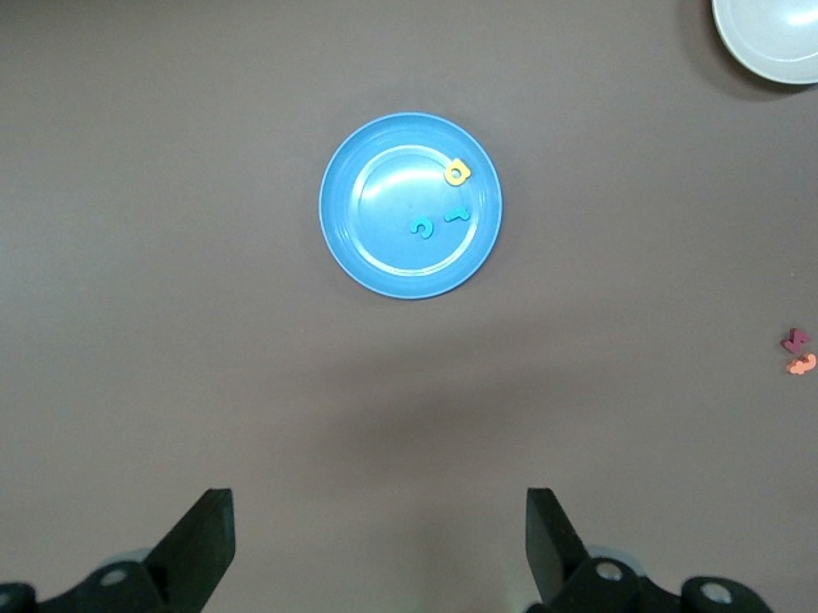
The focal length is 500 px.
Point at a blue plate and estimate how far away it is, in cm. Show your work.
Pixel: (410, 233)
Endpoints: (410, 113), (410, 298)
Apparent size = 298 - 113 = 185 px
Physical size ~ 19.7 cm
Distance = focal length * physical size / apparent size = 500 * 19.7 / 185 = 53.2 cm
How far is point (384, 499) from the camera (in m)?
0.62
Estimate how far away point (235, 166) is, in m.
0.55
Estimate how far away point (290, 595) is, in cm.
64.4
